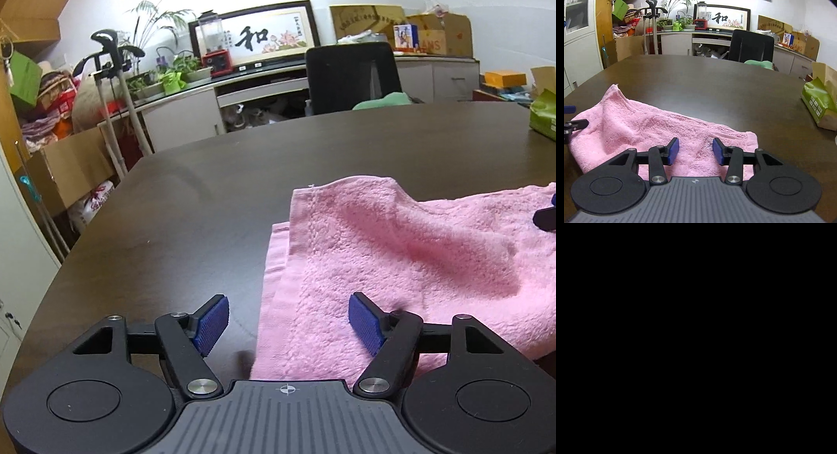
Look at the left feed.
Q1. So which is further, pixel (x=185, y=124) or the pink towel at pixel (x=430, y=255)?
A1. pixel (x=185, y=124)

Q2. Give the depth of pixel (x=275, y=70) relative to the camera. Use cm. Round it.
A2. ~136 cm

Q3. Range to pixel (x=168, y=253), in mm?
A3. ~255 mm

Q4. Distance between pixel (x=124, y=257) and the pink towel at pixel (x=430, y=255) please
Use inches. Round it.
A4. ~11 in

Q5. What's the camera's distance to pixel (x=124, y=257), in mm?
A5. ~264 mm

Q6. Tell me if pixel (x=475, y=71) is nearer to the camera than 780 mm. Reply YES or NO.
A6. NO

